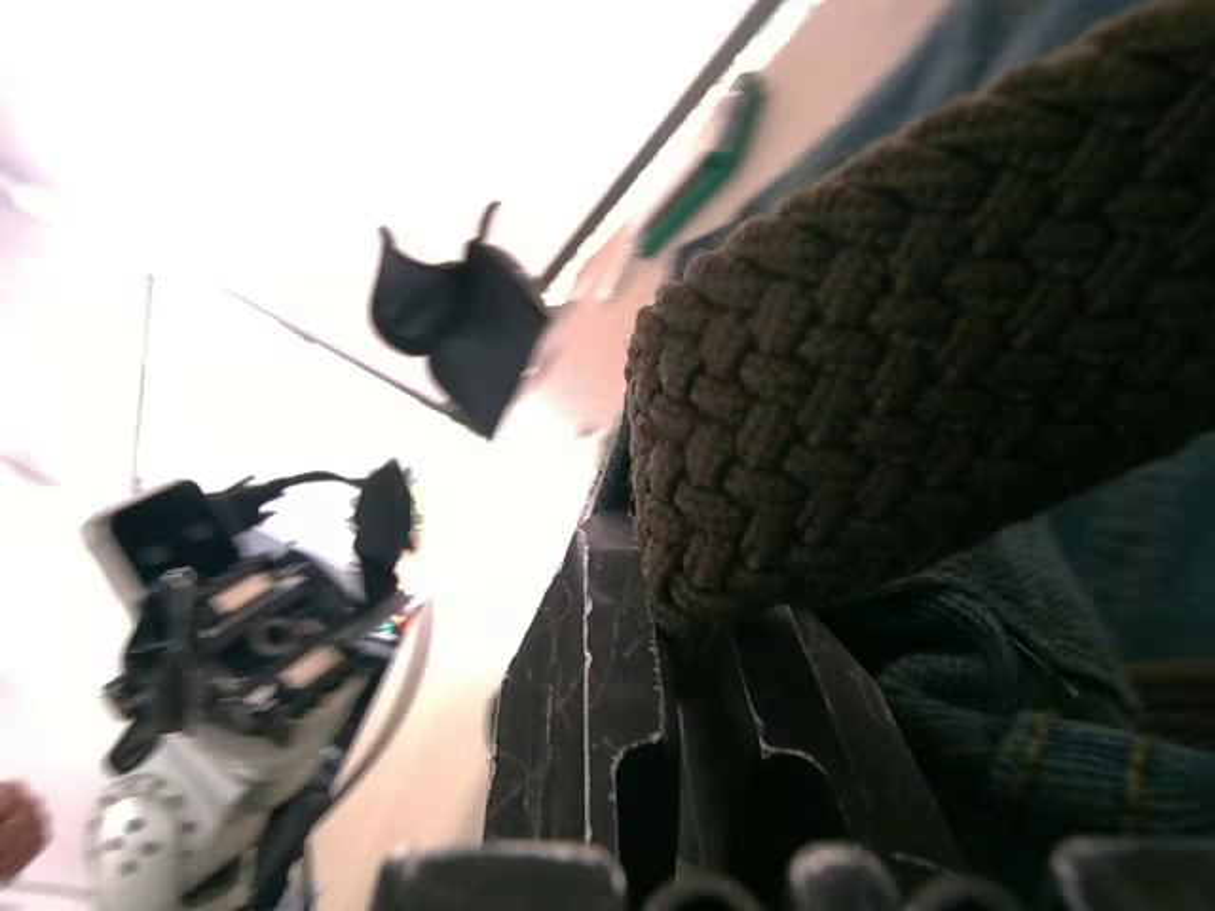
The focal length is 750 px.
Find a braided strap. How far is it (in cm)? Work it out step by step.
Location: (963, 331)
Endpoints: (863, 156), (1032, 515)
Apparent size = √((1032 - 863)² + (515 - 156)²) = 397 px
True size ≈ 3.1 cm
Distance = focal length × true size / apparent size = 750 × 3.1 / 397 = 5.9 cm
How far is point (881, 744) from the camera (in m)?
0.060
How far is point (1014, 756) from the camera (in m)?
0.077
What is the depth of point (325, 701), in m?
0.270
